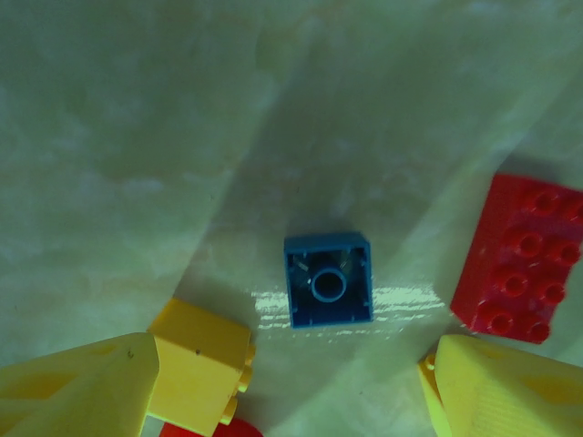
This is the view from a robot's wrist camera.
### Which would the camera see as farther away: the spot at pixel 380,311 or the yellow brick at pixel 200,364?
The spot at pixel 380,311.

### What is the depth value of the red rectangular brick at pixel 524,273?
13.8 cm.

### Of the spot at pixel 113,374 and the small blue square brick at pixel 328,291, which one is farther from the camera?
The small blue square brick at pixel 328,291.

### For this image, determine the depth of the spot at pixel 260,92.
14.1 cm.

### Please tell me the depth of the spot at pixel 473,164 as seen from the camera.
14.8 cm.

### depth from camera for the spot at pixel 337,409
17.0 cm.

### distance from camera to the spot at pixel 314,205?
15.0 cm.

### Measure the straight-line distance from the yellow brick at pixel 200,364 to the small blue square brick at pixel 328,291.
5.4 cm.

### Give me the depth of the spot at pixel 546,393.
6.9 cm.

